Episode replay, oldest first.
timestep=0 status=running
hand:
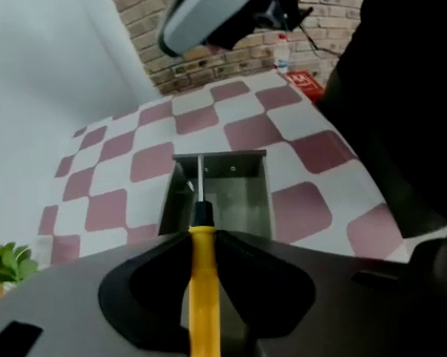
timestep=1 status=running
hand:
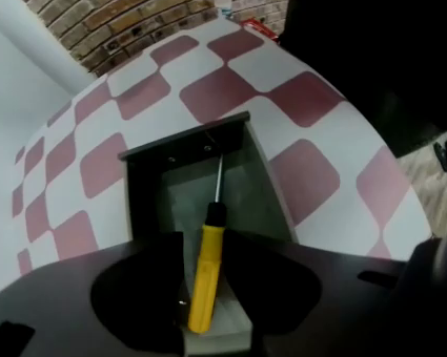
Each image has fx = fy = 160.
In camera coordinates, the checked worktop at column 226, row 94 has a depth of 17.7 centimetres.
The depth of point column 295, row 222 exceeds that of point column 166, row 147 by 2.3 centimetres.
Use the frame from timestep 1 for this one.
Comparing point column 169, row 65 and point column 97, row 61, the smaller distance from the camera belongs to point column 169, row 65.
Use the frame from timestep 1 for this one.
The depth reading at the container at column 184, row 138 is 11.2 centimetres.
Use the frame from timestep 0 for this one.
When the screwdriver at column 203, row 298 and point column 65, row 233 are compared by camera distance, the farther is point column 65, row 233.
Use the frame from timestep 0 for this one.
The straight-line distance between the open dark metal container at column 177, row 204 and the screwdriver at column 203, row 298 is 10.7 centimetres.
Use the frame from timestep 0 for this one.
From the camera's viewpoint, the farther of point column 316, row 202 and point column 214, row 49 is point column 316, row 202.
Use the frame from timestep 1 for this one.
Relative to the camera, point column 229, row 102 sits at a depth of 17.3 centimetres.
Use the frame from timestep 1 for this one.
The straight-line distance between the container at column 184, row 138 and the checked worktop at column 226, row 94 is 10.3 centimetres.
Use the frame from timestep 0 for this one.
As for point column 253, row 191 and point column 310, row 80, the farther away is point column 310, row 80.
